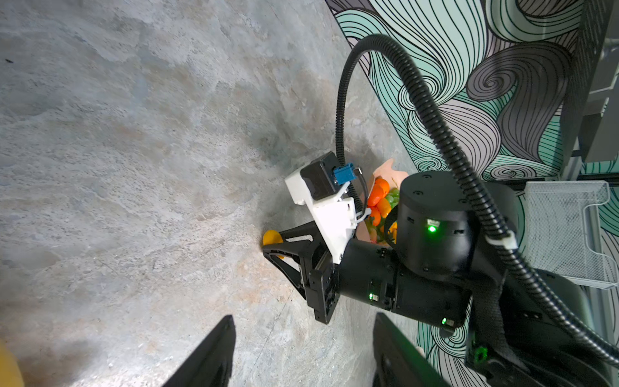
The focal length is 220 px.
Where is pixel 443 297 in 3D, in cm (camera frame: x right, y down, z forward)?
(11.1, 7.4, 17.4)

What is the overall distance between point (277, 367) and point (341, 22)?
1.998 ft

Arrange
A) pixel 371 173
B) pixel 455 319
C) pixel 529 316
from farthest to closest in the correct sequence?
pixel 371 173, pixel 455 319, pixel 529 316

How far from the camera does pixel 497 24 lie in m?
0.416

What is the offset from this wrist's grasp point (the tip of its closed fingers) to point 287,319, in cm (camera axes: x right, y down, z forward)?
(-2.5, 11.0, 21.7)

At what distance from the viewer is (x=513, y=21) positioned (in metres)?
0.406

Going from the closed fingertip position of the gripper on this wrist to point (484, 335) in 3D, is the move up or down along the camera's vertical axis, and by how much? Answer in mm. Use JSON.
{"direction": "down", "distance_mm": 35}

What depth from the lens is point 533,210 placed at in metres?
0.654

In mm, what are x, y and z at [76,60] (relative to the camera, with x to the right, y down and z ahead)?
(-174, -99, 165)

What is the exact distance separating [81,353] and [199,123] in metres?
0.203

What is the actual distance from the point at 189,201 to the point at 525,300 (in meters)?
0.289

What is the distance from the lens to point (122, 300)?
7.08 inches

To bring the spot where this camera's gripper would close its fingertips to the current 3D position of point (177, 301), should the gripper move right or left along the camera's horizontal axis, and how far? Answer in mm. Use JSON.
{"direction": "left", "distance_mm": 122}

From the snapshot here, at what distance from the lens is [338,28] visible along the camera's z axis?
0.437 m

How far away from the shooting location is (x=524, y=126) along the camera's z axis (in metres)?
0.586

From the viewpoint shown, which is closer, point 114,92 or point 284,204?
point 114,92

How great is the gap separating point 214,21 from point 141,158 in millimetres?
170

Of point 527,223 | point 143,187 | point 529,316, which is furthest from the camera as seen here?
point 527,223

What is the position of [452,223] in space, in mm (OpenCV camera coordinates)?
(96, 15, 141)

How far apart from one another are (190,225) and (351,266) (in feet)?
0.544

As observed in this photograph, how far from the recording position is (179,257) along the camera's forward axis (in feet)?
0.697

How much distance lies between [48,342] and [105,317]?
0.098 ft

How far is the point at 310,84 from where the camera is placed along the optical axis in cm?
36.8

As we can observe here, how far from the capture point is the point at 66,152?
16.0cm

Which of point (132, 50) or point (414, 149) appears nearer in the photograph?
point (132, 50)

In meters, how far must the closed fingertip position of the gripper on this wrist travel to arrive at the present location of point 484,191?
0.118

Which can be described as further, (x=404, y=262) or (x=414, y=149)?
(x=414, y=149)
